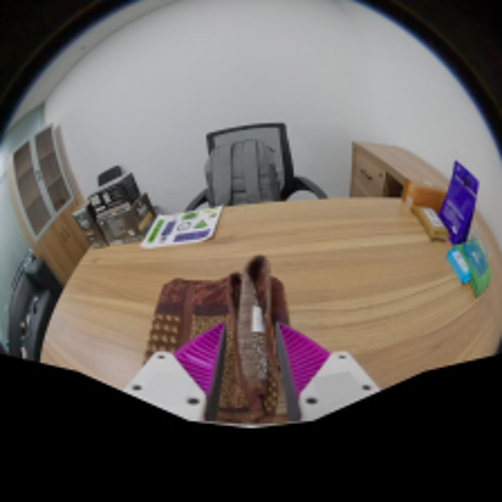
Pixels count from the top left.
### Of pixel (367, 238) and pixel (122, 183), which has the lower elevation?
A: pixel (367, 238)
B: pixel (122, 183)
A

